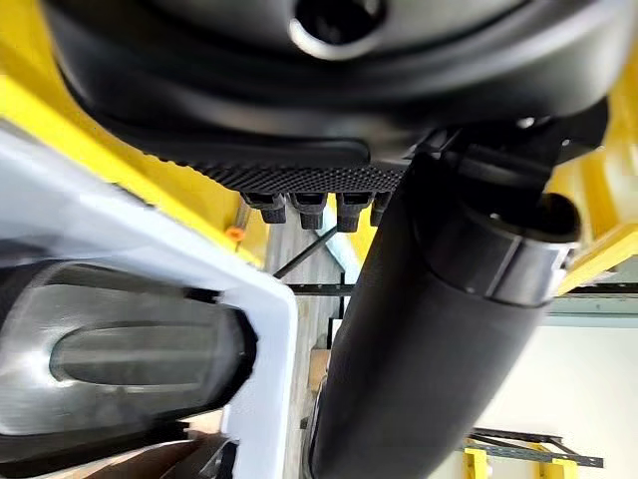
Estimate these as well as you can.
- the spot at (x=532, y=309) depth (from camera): 63 millimetres
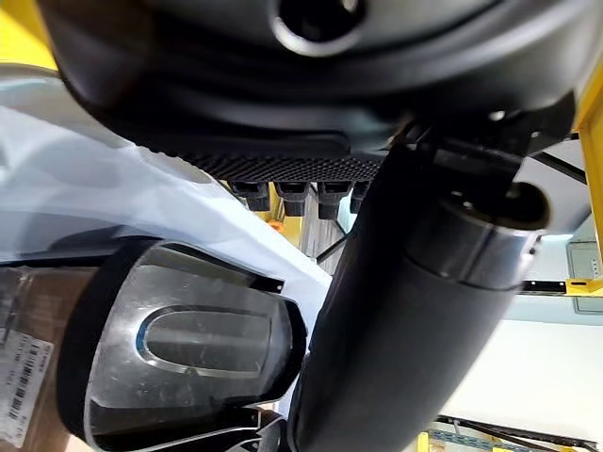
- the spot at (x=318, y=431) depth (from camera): 92 millimetres
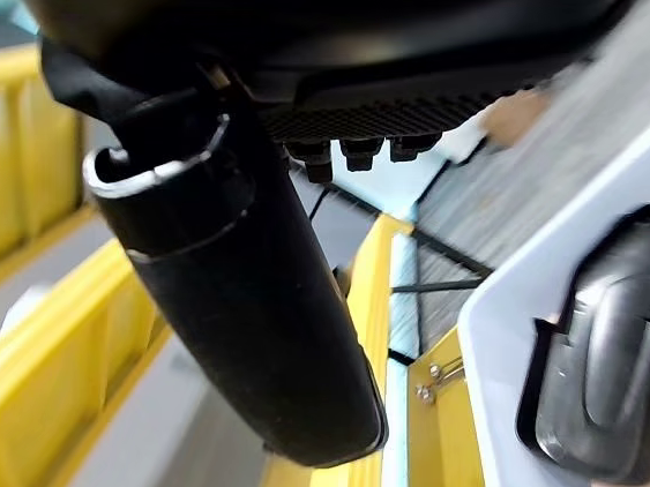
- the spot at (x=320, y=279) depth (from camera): 72 millimetres
